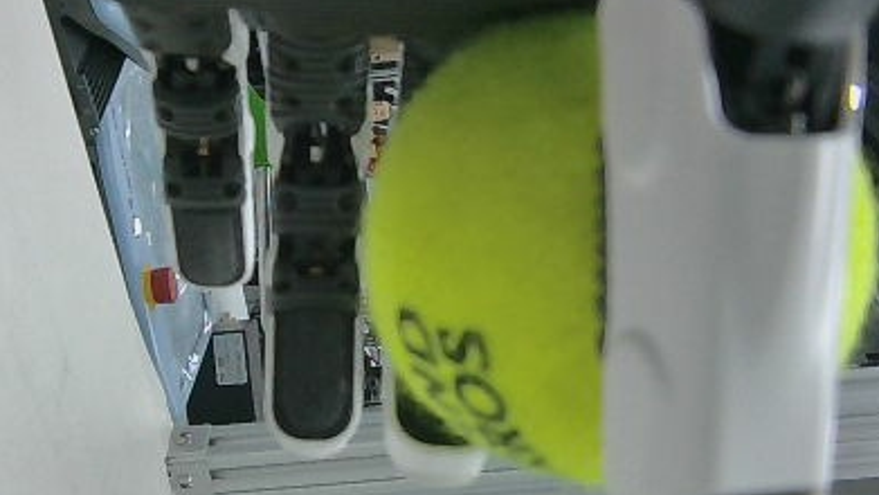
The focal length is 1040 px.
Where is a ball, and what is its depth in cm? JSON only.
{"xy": [500, 244], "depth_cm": 9.6}
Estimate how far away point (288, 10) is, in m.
0.093
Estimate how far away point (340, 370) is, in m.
0.183
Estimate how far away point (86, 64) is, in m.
0.629
